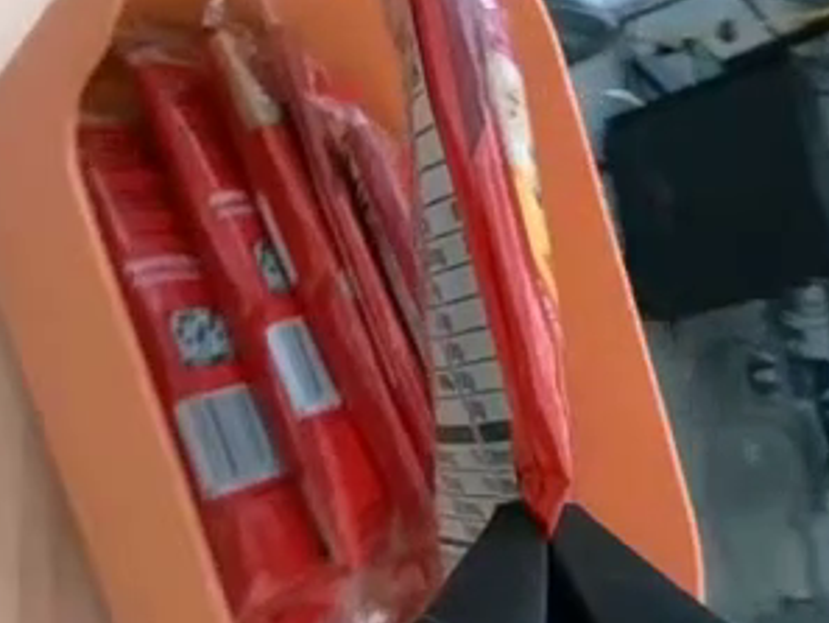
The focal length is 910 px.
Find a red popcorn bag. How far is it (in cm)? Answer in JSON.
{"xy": [241, 247], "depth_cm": 26.0}
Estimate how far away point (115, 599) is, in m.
0.254
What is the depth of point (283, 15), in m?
0.293
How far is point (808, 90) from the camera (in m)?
2.154
